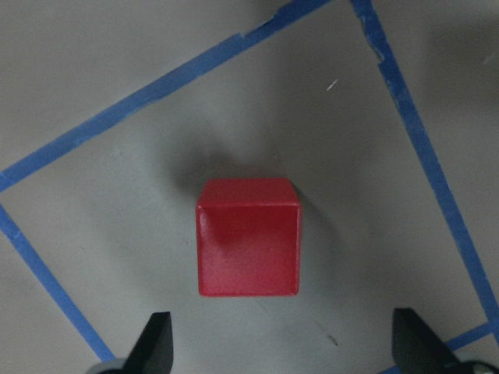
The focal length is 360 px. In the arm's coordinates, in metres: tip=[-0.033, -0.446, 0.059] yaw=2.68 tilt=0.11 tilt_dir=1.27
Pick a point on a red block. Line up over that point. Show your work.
Red block: at (248, 218)
Spot straight below the gripper: (276, 300)
Offset right in the picture ≈ -0.013 m
Offset up in the picture ≈ 0.042 m
Picture right, in the arm's axes = (cos(yaw), sin(yaw)) = (cos(2.68), sin(2.68)) = (-0.895, 0.445)
Picture up, in the arm's axes = (-sin(yaw), cos(yaw)) = (-0.445, -0.895)
Move = offset right × picture right + offset up × picture up = -0.013 × (-0.895, 0.445) + 0.042 × (-0.445, -0.895) = (-0.007, -0.043) m
Goal = tip + move = (-0.033, -0.446) + (-0.007, -0.043) = (-0.040, -0.489) m
Distance to move = √((-0.007)² + (-0.043)²) = 0.044 m
Lined up to begin with (within 0.02 m)? 0.044 ≥ 0.02, so no
